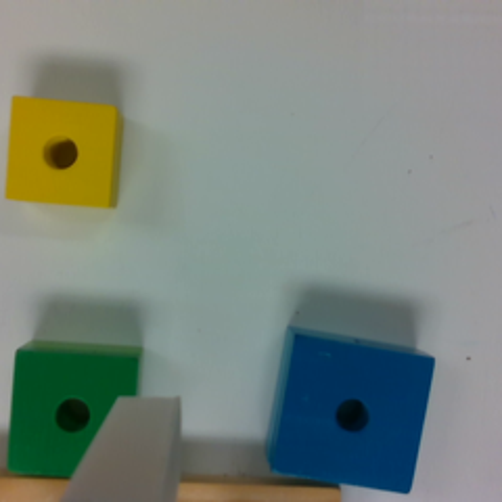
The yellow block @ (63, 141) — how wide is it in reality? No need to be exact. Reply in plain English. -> Somewhere near 5 cm.
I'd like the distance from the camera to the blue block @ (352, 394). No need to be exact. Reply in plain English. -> I'd estimate 31 cm.
